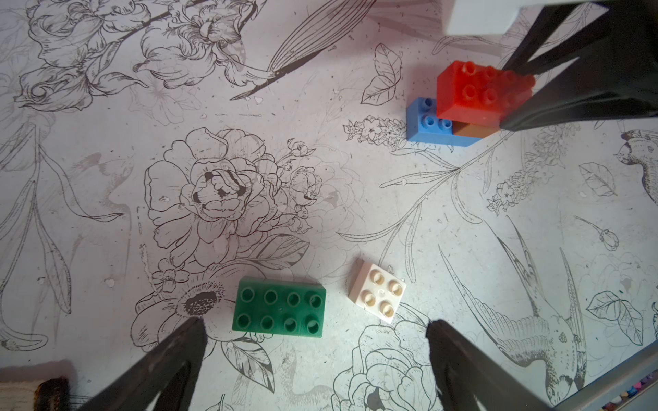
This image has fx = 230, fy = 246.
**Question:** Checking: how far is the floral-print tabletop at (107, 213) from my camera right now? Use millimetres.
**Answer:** The depth is 176 mm.

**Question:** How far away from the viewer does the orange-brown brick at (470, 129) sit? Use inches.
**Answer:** Approximately 7.5 in.

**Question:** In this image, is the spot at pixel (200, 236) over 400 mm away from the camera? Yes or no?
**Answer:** No

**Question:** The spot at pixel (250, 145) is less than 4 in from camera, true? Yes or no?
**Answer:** No

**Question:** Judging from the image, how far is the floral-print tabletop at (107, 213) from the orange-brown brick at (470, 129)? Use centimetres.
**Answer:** Around 29.6 cm.

